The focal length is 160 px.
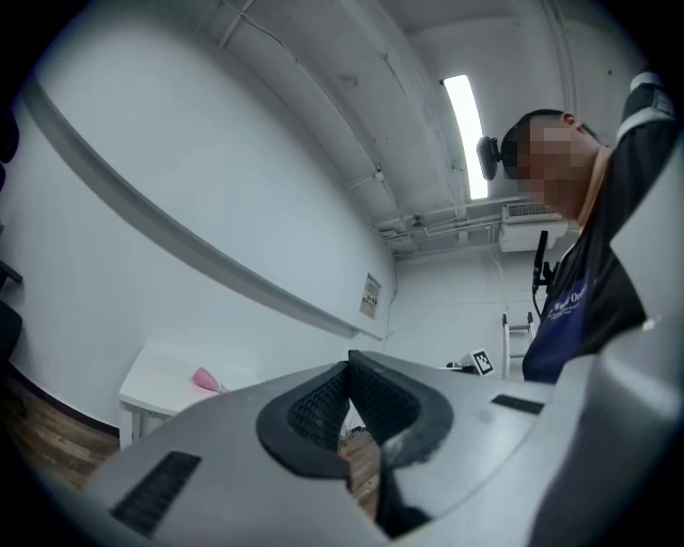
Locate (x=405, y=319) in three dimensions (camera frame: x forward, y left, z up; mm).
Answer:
(2465, -979, -774)

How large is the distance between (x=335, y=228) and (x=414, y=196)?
1.358m

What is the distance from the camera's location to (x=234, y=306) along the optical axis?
3.329 ft

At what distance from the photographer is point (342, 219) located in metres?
1.856

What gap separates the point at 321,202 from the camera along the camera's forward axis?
5.196 feet

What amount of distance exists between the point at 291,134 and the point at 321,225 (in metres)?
1.017

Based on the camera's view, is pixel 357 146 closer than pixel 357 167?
Yes

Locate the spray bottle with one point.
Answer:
(206, 378)

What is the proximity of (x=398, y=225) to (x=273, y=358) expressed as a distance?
7.921 feet

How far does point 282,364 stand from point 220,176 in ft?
5.051

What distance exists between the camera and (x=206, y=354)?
809mm

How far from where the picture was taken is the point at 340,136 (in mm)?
1489

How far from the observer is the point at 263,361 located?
1.126 meters

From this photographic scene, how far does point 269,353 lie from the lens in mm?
1183

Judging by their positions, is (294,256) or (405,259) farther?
(405,259)

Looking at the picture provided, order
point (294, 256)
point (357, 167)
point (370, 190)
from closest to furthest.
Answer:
point (294, 256) → point (357, 167) → point (370, 190)

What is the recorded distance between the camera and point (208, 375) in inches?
22.67

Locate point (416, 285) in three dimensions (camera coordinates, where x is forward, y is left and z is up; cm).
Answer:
(266.2, -123.5, -23.5)
